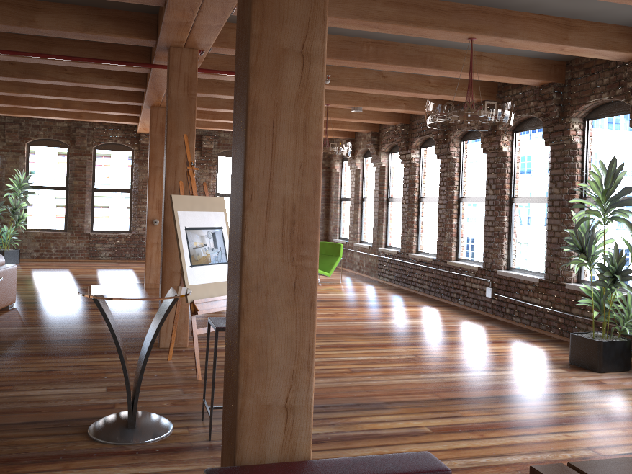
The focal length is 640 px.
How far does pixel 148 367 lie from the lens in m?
5.78

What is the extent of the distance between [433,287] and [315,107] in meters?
9.08

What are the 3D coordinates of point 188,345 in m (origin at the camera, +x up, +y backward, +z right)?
(-1.14, -6.73, -1.34)

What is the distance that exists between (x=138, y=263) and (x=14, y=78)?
7.02 m

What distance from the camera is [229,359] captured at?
2455 millimetres

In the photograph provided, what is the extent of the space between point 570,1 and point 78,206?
1224 centimetres

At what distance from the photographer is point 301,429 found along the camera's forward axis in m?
2.38

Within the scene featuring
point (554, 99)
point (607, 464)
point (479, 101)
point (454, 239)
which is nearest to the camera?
point (607, 464)

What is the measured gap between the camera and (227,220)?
20.1 feet

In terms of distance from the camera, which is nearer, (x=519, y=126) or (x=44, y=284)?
(x=519, y=126)

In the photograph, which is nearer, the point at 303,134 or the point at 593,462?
the point at 303,134

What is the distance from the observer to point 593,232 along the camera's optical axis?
6.13 metres

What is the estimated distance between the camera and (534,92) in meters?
8.36

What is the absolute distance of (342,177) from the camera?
16.2m

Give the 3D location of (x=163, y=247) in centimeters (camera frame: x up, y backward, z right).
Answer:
(-11, -649, -155)

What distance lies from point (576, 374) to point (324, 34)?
198 inches

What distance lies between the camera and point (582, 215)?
644cm

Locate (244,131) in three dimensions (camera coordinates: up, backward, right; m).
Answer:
(0.38, -2.27, -0.26)

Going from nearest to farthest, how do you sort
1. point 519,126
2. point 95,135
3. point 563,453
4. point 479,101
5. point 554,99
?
point 563,453, point 479,101, point 554,99, point 519,126, point 95,135

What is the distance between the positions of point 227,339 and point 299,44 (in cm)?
115

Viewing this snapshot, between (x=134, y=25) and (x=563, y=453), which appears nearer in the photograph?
(x=563, y=453)

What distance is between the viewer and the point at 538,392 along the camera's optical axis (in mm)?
5517

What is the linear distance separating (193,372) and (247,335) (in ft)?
11.8
